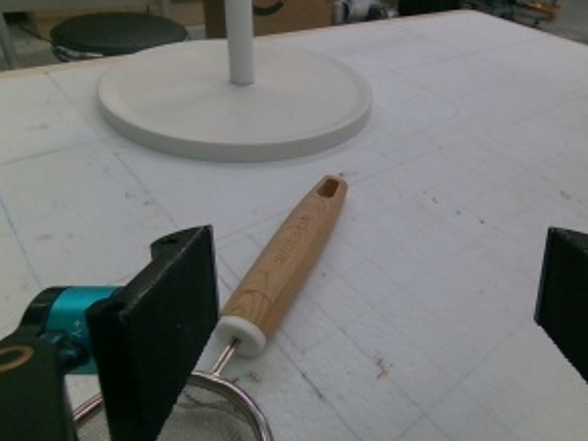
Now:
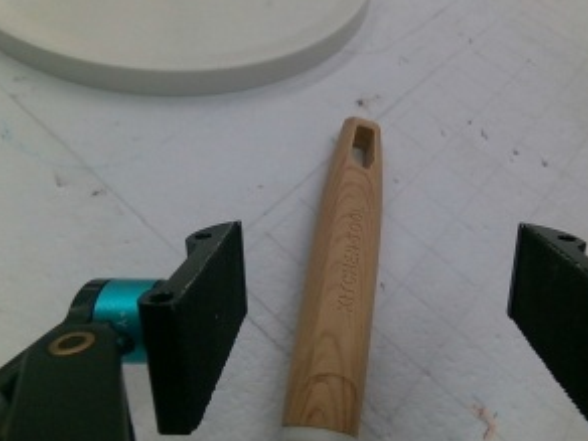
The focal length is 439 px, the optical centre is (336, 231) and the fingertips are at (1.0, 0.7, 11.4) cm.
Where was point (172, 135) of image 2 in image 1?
[205, 180]
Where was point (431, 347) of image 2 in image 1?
[351, 315]
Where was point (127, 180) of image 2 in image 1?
[168, 199]
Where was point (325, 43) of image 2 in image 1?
[321, 138]
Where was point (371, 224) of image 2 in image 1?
[318, 227]
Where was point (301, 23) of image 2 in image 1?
[307, 126]
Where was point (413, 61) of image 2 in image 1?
[390, 156]
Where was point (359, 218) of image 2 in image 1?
[309, 220]
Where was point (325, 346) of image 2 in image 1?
[258, 277]
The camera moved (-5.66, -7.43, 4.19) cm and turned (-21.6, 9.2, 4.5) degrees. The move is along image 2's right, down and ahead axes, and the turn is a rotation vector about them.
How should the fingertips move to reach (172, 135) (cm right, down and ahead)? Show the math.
Same point in image 1: (205, 180)
Lens distortion: small
With the camera's turn undone = (205, 180) rotated by (21.6, -9.2, -4.5) degrees = (88, 1)
Disparity in y = 1 - 135 = -134 px
Pixels from centre = 1 - 231 = -230 px
Depth = (focal length * move down - pixels from centre * move ahead) / disparity = (439 * (-7.43) - (-230) * 4.19) / (-134) = (-3261.77 - (-963.7)) / (-134) = -2298.07 / (-134) = 17.1 cm
Right of the camera = (x - centre x) * depth / focal length = (172 - 336) * 17.1 / 439 = -6.4 cm
Down from the camera = (y - centre y) * depth / focal length = (135 - 231) * 17.1 / 439 = -3.7 cm
Offset = (right, down, depth) - fingertips = (-6.4, -3.7, 17.1) - (1.0, 0.7, 11.4) = (-7.4, -4.4, 5.7) cm
Between the fingers? no
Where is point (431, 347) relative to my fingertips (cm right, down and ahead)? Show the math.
Same point in image 1: (351, 315)
Lens distortion: small
With the camera's turn undone = (351, 315) rotated by (21.6, -9.2, -4.5) degrees = (279, 149)
Disparity in y = 149 - 347 = -198 px
Pixels from centre = 149 - 231 = -82 px
Depth = (focal length * move down - pixels from centre * move ahead) / disparity = (439 * (-7.43) - (-82) * 4.19) / (-198) = (-3261.77 - (-343.58)) / (-198) = -2918.19 / (-198) = 14.7 cm
Right of the camera = (x - centre x) * depth / focal length = (431 - 336) * 14.7 / 439 = 3.2 cm
Down from the camera = (y - centre y) * depth / focal length = (347 - 231) * 14.7 / 439 = 3.9 cm
Offset = (right, down, depth) - fingertips = (3.2, 3.9, 14.7) - (1.0, 0.7, 11.4) = (2.2, 3.2, 3.3) cm
Between the fingers? no
